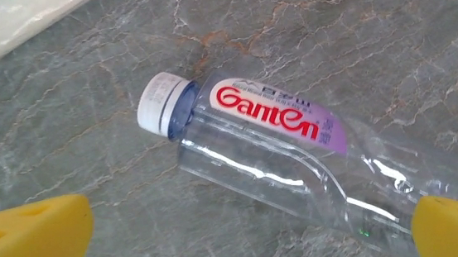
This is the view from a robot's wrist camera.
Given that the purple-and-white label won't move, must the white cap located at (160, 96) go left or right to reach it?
right

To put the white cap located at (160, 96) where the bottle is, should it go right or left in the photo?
right

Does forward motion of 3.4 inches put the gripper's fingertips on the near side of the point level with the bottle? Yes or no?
no

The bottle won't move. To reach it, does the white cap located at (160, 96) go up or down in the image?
down

